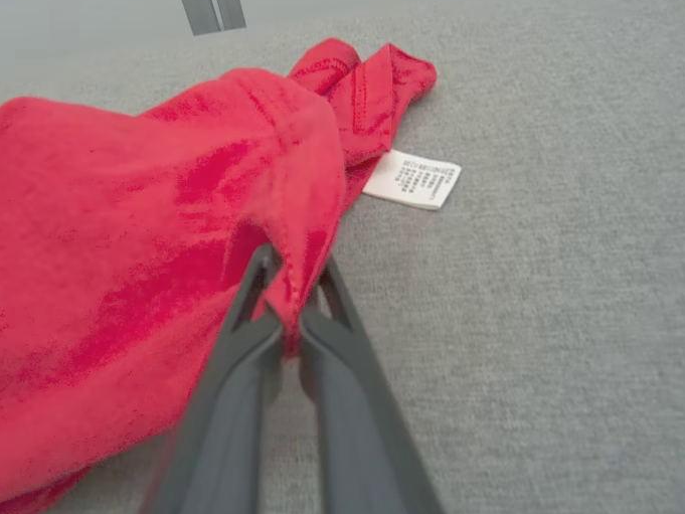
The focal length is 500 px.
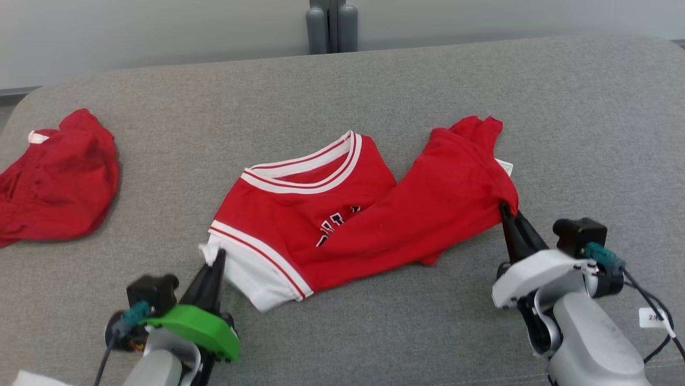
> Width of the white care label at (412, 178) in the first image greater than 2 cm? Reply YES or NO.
YES
